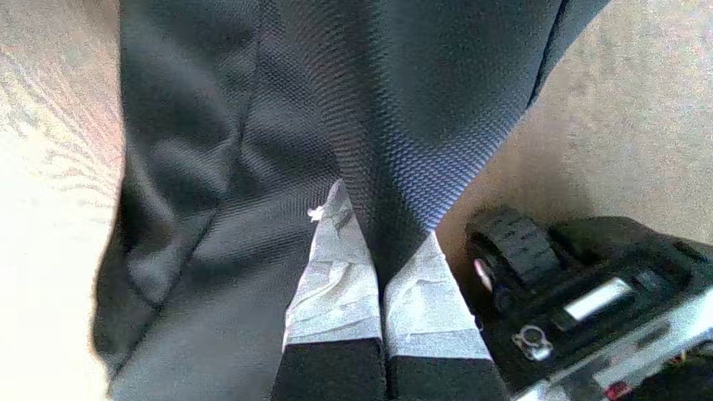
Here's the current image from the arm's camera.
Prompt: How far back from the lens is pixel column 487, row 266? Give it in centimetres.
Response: About 58.3 cm.

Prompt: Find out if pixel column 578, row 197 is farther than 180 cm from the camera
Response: No

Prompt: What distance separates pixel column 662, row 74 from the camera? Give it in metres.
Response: The depth is 0.651 m.

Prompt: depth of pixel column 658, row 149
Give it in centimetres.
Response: Maybe 74.0 cm.

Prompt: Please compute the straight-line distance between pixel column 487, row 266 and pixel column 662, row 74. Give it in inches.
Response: Somewhere around 14.7 in.

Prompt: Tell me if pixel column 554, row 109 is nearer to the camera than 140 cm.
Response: Yes

